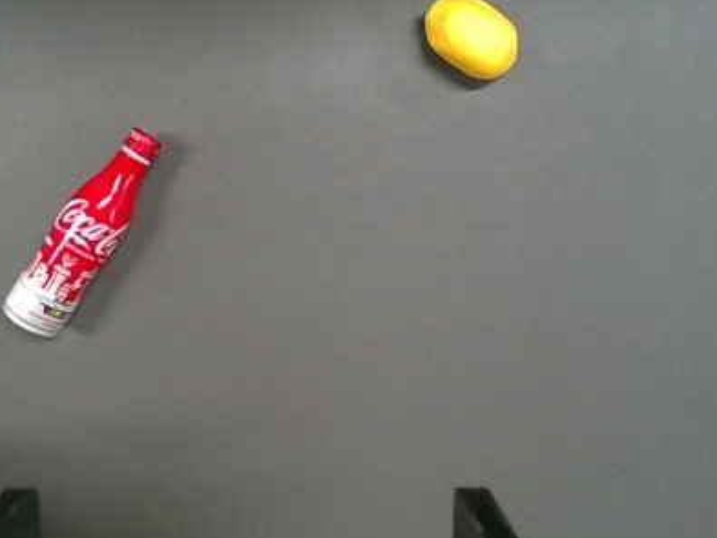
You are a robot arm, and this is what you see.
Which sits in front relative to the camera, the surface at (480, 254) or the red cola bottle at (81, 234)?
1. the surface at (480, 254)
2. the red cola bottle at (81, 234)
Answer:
2
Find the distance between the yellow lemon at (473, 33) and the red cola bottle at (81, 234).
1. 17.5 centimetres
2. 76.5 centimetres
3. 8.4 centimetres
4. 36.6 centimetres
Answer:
4
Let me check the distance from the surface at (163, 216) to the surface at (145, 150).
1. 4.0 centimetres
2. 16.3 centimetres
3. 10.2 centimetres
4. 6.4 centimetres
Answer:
4
